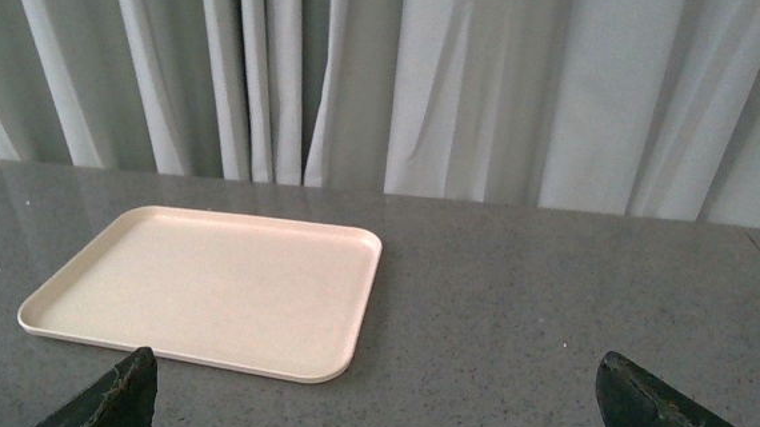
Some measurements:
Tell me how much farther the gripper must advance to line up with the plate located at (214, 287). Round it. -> That'd be 36 centimetres.
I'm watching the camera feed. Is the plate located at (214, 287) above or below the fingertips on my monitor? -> The plate located at (214, 287) appears above the fingertips in the frame.
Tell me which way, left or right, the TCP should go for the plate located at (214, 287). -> left
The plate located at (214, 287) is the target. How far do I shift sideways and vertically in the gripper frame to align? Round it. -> Shift 13 centimetres left and 23 centimetres down.
